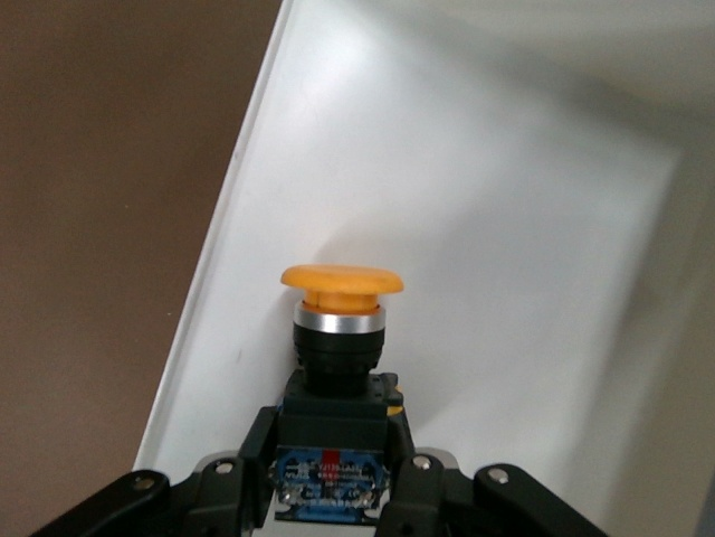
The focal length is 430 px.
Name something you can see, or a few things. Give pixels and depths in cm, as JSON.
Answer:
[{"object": "button", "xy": [337, 337], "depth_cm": 12.8}]

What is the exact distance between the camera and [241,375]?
0.516ft

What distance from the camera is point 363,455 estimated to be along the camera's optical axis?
0.415 feet

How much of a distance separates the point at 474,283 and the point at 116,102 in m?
0.328

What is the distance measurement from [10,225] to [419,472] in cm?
38.5

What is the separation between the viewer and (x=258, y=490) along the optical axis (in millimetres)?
125

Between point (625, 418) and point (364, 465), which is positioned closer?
point (364, 465)

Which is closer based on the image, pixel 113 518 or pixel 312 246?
pixel 113 518

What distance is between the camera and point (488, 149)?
0.555 feet

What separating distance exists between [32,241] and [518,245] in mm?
370

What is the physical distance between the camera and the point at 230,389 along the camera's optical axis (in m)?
0.158

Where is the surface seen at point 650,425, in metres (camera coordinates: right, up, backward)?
(0.121, -0.065, -0.178)

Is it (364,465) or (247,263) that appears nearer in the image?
(364,465)

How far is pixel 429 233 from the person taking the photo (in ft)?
0.539

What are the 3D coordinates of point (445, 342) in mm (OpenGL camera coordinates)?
(34, -29, -173)

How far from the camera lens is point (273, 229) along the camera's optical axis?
0.509ft

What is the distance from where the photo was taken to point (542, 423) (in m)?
0.181

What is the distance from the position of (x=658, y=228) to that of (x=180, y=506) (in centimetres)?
19.9
